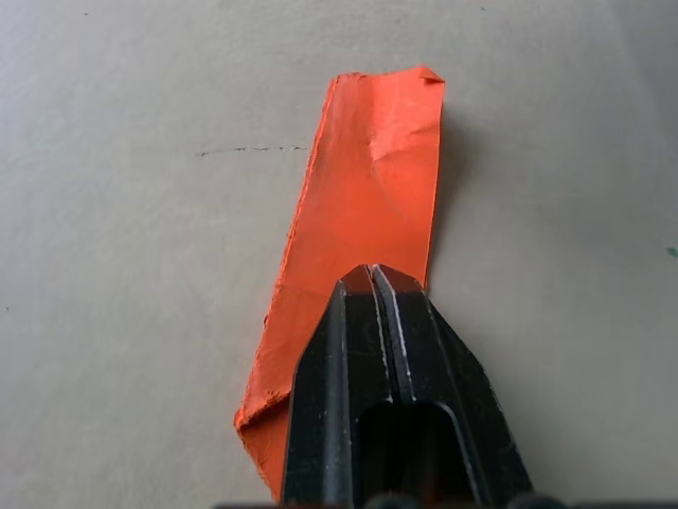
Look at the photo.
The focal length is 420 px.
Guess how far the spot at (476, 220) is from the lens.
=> 0.116m
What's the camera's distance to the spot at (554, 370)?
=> 0.096m
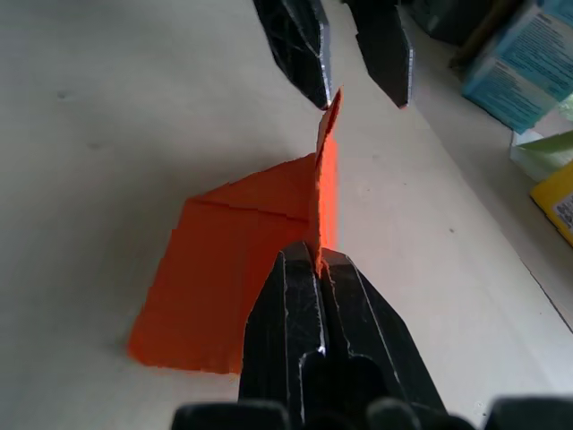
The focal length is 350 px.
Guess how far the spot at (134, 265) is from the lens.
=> 0.138m
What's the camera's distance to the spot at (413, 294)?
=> 0.190m
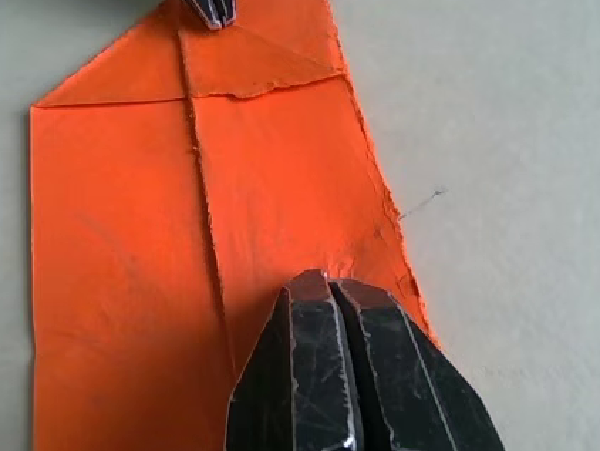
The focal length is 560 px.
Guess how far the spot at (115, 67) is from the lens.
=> 0.130m
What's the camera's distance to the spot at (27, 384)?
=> 0.099m
